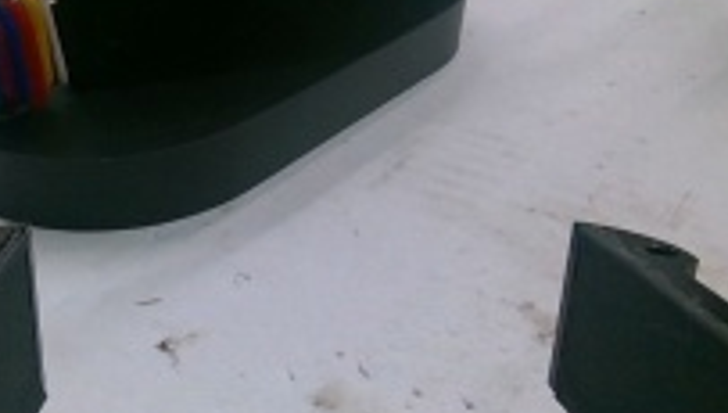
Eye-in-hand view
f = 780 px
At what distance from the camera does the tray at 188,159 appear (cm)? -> 27.1 cm.
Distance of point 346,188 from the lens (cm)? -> 30.8 cm.
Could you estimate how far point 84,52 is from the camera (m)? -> 0.348 m.
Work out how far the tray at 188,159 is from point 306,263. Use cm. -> 5.6 cm.
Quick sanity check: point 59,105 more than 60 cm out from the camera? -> No.
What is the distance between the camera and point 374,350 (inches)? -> 9.2 in.
